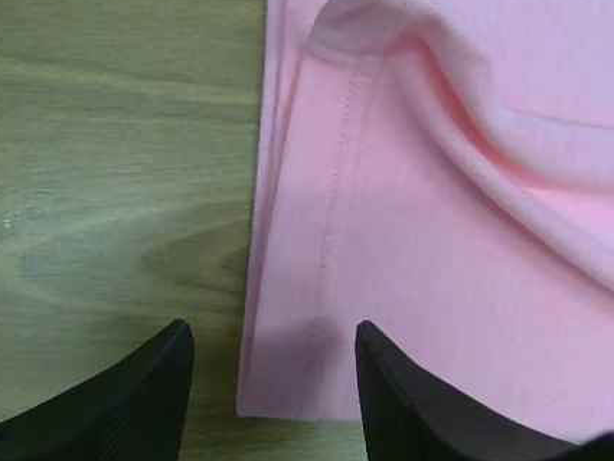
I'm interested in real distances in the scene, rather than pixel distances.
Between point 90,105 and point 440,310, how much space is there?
121 millimetres

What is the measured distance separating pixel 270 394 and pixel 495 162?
0.10 metres

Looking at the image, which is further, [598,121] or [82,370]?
[598,121]

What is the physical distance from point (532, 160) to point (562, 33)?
0.153 ft

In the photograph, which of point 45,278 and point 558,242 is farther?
point 558,242

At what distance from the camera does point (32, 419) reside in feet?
0.27

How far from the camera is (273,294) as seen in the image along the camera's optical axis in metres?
0.17

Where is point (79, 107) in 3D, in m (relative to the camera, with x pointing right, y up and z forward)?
(-0.064, 0.035, 0.160)

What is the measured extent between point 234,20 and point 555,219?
4.66 inches

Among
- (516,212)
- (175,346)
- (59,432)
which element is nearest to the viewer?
(59,432)

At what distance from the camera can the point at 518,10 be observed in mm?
187

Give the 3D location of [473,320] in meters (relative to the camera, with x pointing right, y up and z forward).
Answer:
(0.053, -0.029, 0.180)

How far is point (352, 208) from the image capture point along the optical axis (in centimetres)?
17.4

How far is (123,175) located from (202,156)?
23 millimetres

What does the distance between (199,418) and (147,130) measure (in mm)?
85

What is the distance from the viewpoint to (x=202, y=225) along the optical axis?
0.542 feet

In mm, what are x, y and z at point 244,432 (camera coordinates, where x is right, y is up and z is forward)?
(-19, -61, 165)

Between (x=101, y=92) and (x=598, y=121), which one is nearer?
(x=101, y=92)

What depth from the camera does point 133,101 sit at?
0.16m

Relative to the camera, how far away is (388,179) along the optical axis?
0.18m

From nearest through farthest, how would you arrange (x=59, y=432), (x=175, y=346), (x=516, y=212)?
(x=59, y=432) → (x=175, y=346) → (x=516, y=212)

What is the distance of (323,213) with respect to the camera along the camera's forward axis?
0.564 feet

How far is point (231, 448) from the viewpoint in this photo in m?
0.16
